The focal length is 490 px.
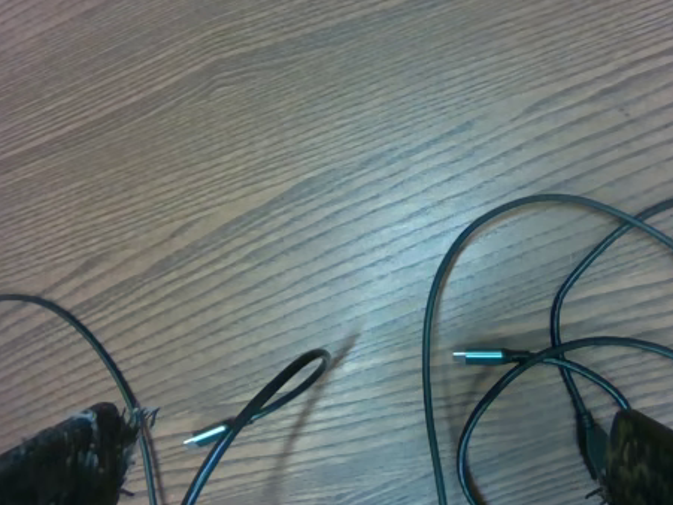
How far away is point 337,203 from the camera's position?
0.308 meters

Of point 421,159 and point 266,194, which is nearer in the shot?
point 421,159

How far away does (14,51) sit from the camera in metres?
0.381

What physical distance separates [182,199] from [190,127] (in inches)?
1.95

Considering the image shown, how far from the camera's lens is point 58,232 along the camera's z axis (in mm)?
355

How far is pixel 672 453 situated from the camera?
7.1 centimetres

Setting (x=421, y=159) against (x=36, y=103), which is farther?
(x=36, y=103)

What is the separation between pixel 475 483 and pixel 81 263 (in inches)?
11.61

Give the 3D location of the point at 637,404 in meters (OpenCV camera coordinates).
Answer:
(0.168, 0.084, 0.254)

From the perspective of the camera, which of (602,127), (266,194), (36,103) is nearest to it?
(602,127)

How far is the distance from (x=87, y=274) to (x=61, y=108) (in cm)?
12.4

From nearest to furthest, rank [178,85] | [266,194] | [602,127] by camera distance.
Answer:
[602,127], [266,194], [178,85]

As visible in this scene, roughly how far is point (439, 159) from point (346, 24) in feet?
0.363

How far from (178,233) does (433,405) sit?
0.199m

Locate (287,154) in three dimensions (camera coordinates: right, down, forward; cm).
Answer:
(-3.1, -6.4, 31.9)

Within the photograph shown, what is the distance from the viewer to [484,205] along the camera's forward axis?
28.5 centimetres

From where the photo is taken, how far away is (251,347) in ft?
1.025

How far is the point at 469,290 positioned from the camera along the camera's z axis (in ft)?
0.928

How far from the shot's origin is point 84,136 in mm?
358

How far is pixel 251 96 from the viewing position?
0.330 meters

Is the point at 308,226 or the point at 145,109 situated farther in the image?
the point at 145,109

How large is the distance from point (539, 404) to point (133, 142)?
31.4 centimetres

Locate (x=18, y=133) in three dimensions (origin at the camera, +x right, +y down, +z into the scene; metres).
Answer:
(-0.232, -0.087, 0.373)
